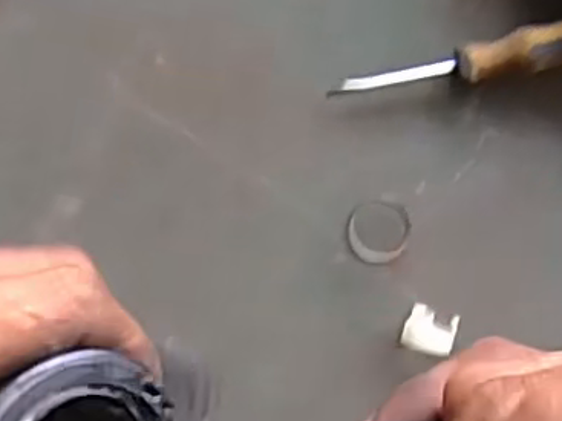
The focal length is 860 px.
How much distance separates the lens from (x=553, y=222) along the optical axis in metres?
0.465

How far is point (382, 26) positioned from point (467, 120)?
7.1 cm

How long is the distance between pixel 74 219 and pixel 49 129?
1.99 inches

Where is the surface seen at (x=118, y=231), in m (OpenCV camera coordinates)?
(-0.086, 0.011, 0.490)

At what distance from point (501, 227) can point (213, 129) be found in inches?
6.63

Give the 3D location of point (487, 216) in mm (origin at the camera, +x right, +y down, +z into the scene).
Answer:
(114, 4, 468)

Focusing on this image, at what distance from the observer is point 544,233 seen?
1.523ft

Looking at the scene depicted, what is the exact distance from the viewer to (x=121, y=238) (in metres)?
0.491

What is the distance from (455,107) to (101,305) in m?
0.321

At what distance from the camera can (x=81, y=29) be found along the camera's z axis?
48.8 centimetres

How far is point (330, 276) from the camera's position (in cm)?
48.2

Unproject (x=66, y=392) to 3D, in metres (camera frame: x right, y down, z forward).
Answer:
(-0.041, 0.036, 0.180)

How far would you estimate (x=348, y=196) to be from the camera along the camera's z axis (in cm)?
47.8

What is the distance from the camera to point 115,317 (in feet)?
0.622

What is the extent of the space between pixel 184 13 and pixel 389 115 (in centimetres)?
12.6

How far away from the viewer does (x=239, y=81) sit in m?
0.485

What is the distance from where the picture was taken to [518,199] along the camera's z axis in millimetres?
466
